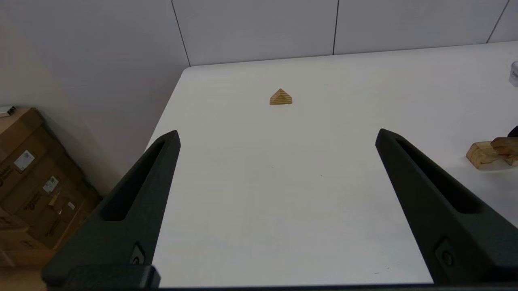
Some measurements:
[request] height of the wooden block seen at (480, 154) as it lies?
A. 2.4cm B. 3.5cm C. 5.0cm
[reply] B. 3.5cm
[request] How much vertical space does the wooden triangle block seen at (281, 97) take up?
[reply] 1.8cm
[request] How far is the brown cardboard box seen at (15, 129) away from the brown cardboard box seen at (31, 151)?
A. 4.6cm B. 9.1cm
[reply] B. 9.1cm
